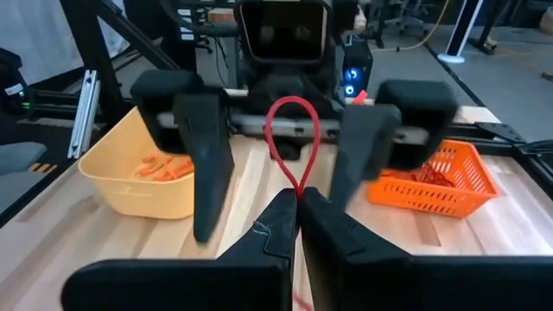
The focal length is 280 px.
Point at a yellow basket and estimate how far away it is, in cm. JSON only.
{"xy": [139, 198], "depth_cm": 32.2}
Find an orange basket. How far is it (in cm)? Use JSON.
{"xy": [452, 201], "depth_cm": 34.6}
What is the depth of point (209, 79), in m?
2.122
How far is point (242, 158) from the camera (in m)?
0.462
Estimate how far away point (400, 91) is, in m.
0.146
